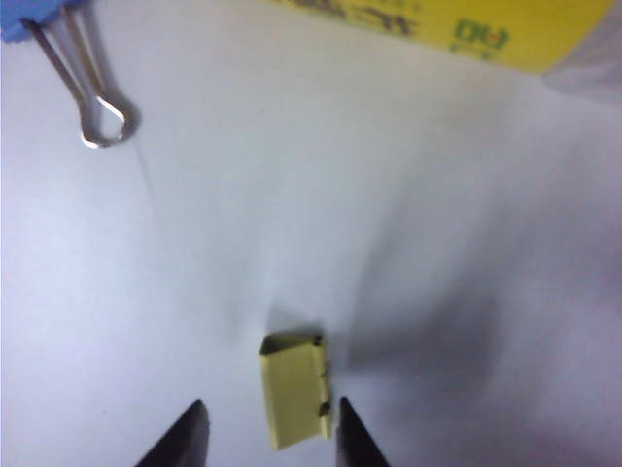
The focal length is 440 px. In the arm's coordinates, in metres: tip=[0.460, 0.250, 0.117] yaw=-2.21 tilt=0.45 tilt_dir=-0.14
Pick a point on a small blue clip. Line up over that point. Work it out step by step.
Small blue clip: at (30, 18)
Spot straight below the gripper: (294, 373)
Offset right in the picture ≈ -0.067 m
Offset up in the picture ≈ 0.085 m
Picture right, in the arm's axes = (cos(yaw), sin(yaw)) = (cos(-2.21), sin(-2.21)) = (-0.597, -0.803)
Picture up, in the arm's axes = (-sin(yaw), cos(yaw)) = (0.803, -0.597)
Move = offset right × picture right + offset up × picture up = -0.067 × (-0.597, -0.803) + 0.085 × (0.803, -0.597) = (0.108, 0.003) m
New position = tip + move = (0.460, 0.250) + (0.108, 0.003) = (0.568, 0.253) m
Distance to move = √(0.108² + 0.003²) = 0.108 m
Already lined up (within 0.02 m)? 0.108 ≥ 0.02, so no
